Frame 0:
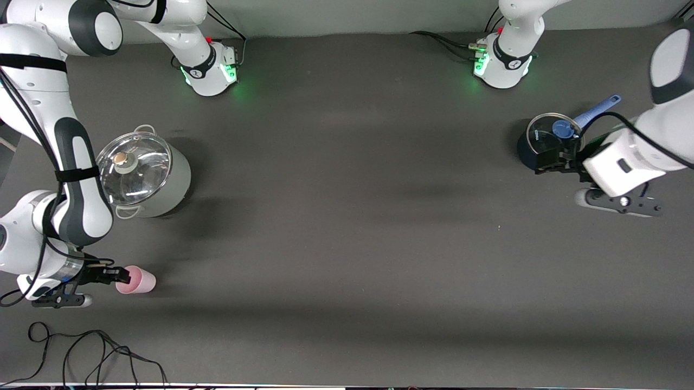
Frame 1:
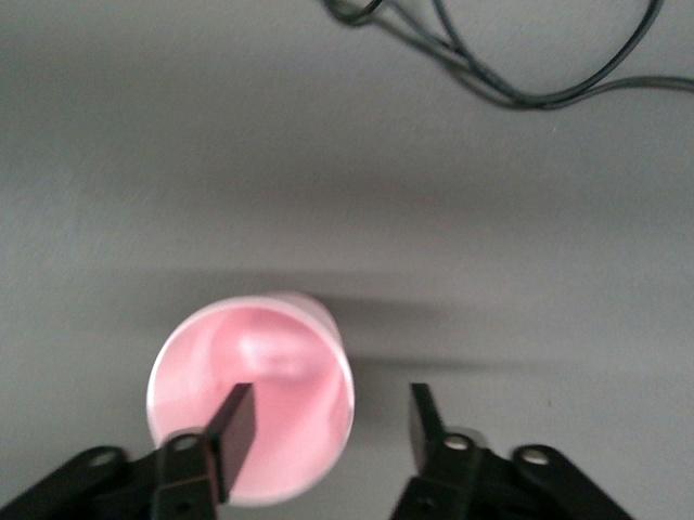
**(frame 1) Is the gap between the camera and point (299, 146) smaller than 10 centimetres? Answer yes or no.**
no

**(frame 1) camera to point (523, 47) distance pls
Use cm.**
~22.5 centimetres

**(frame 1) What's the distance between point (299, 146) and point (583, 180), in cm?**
~15.6 centimetres

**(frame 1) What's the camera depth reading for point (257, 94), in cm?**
~22.8 centimetres

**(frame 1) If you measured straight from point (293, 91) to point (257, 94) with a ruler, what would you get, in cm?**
~2.0 centimetres

